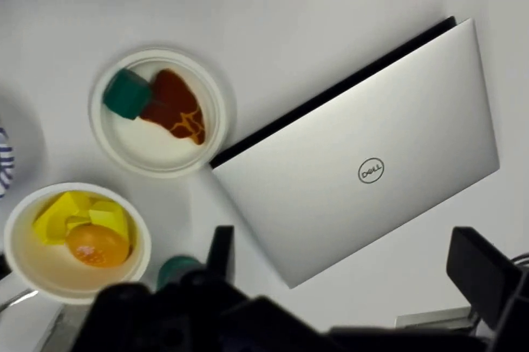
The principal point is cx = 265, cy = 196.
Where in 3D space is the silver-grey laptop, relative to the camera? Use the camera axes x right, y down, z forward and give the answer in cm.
(7.7, -4.2, 49.5)
